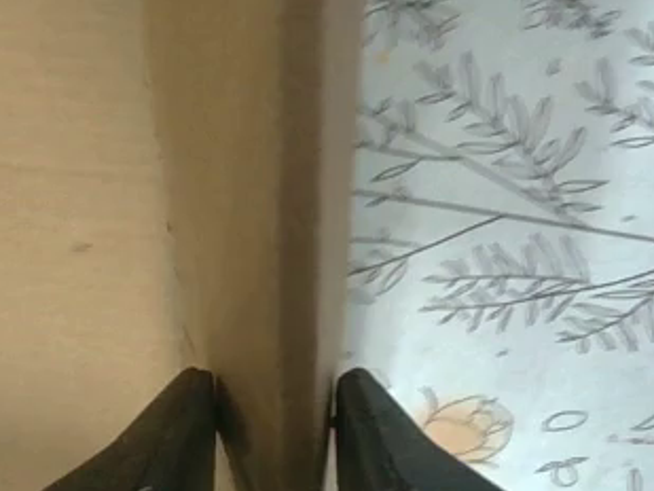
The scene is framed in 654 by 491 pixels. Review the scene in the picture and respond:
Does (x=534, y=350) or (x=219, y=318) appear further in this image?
(x=534, y=350)

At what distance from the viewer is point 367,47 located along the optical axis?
165 millimetres

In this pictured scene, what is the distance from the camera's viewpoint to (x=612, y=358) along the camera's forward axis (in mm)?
184

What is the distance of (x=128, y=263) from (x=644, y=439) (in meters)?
0.111

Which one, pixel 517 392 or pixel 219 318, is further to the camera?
pixel 517 392

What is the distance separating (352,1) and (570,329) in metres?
0.076

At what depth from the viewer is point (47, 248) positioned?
0.176 m

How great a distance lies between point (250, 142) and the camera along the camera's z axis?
142 mm

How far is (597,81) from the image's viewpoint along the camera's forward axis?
16.2 cm

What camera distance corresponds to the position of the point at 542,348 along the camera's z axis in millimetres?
184

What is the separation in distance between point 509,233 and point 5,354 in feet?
0.345

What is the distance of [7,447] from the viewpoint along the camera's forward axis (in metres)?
0.198

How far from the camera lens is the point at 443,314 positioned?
18.4cm

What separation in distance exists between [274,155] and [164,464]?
5.4 cm

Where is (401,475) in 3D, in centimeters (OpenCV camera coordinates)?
(0.8, 2.4, 9.6)

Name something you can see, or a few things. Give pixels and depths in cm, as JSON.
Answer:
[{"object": "thicker wall", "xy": [242, 77], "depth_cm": 14.2}]

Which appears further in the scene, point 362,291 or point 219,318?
point 362,291

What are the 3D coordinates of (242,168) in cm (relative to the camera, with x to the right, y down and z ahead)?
(-1.4, -1.2, 14.5)
